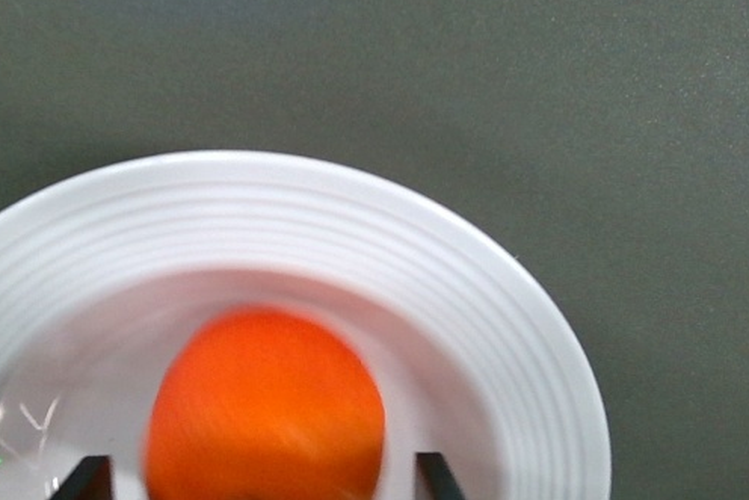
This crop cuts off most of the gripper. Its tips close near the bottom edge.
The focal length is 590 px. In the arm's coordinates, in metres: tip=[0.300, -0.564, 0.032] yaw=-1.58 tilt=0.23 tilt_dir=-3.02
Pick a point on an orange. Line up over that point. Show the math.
Orange: pixel (265, 435)
Spot straight below the gripper: (265, 498)
Offset right in the picture: about 0.002 m
Offset up in the picture: about 0.034 m
Picture right, in the arm's axes = (cos(yaw), sin(yaw)) = (cos(-1.58), sin(-1.58)) = (-0.009, -1.000)
Picture up, in the arm's axes = (-sin(yaw), cos(yaw)) = (1.000, -0.009)
Move = offset right * picture right + offset up * picture up = 0.002 * (-0.009, -1.000) + 0.034 * (1.000, -0.009) = (0.034, -0.002) m
New position = tip + move = (0.300, -0.564) + (0.034, -0.002) = (0.334, -0.566) m
Length of the move = sqrt(0.034^2 + (-0.002)^2) = 0.034 m
Lined up before moving (within 0.02 m)? 0.034 >= 0.02, so no
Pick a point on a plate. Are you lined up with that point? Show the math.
Plate: pixel (17, 364)
Spot straight below the gripper: (265, 498)
Offset right in the picture: about -0.071 m
Offset up in the picture: about 0.034 m
Picture right, in the arm's axes = (cos(yaw), sin(yaw)) = (cos(-1.58), sin(-1.58)) = (-0.009, -1.000)
Picture up, in the arm's axes = (-sin(yaw), cos(yaw)) = (1.000, -0.009)
Move = offset right * picture right + offset up * picture up = -0.071 * (-0.009, -1.000) + 0.034 * (1.000, -0.009) = (0.035, 0.071) m
New position = tip + move = (0.300, -0.564) + (0.035, 0.071) = (0.335, -0.493) m
Length of the move = sqrt(0.035^2 + 0.071^2) = 0.079 m
Lined up (within 0.02 m)? 0.079 >= 0.02, so no
